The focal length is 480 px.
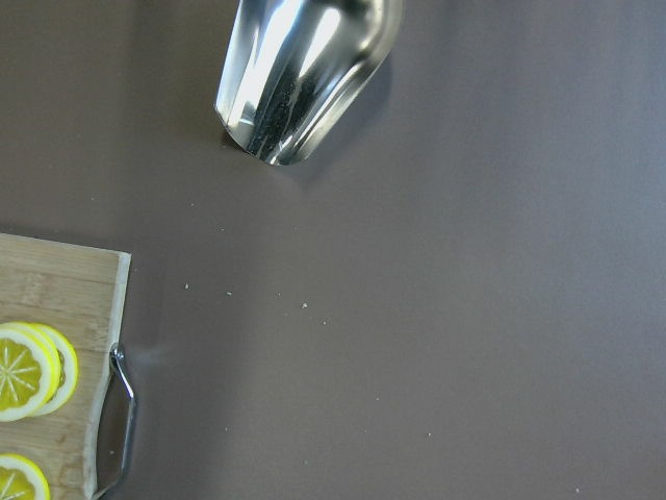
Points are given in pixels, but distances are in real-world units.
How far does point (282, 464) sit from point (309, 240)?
0.154 meters

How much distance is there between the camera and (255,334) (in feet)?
1.077

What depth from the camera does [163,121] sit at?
0.328 m

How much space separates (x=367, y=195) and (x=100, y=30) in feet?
0.704

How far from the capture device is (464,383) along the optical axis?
330 mm

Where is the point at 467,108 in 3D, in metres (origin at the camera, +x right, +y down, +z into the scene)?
(0.092, -0.096, 0.331)

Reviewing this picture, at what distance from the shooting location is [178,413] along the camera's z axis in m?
0.327

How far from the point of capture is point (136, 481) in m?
0.327

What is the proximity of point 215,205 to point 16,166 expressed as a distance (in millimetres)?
138

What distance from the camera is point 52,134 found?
32.7cm

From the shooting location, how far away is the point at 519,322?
0.330 meters

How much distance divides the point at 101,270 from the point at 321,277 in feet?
0.468

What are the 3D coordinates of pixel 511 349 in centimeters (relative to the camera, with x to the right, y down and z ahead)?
(12.2, 6.9, 33.0)

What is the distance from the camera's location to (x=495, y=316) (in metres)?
0.330

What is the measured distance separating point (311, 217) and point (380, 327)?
8.9cm

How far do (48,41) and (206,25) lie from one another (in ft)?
0.356

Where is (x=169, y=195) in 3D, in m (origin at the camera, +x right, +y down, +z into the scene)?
(-0.113, -0.036, 0.328)

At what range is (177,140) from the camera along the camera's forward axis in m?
0.328
